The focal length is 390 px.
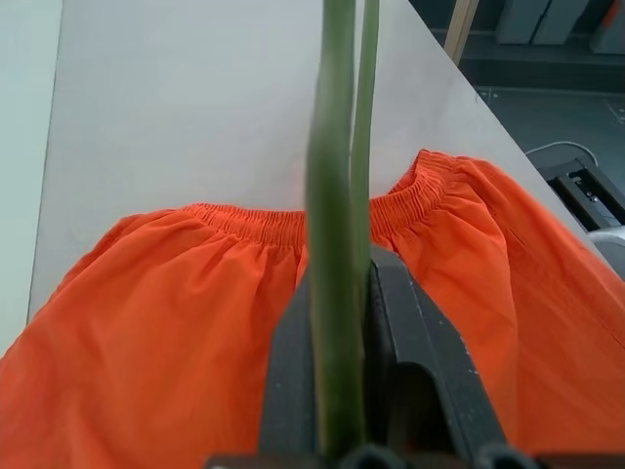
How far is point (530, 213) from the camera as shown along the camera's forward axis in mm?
253

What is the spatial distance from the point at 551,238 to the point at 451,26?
0.591m

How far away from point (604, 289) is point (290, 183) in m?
0.229

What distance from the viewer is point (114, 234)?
25.1 centimetres

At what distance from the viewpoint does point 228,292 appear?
23.1cm

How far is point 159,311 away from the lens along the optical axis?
22.4 centimetres

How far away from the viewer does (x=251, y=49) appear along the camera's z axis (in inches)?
16.54

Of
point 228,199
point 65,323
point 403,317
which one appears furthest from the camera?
point 228,199

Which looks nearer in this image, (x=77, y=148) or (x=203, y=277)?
(x=203, y=277)

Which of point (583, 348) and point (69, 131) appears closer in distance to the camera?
point (583, 348)

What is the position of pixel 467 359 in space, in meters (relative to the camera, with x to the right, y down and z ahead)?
(0.026, 0.021, 0.064)

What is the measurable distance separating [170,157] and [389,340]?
32.6cm

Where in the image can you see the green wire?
(338, 245)

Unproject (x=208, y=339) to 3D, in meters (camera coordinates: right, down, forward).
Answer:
(-0.058, 0.061, 0.222)

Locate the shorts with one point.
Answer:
(147, 322)

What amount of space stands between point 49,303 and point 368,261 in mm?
225

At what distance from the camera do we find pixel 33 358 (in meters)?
0.215

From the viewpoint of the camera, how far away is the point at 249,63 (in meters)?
0.408

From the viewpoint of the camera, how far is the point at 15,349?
219 millimetres
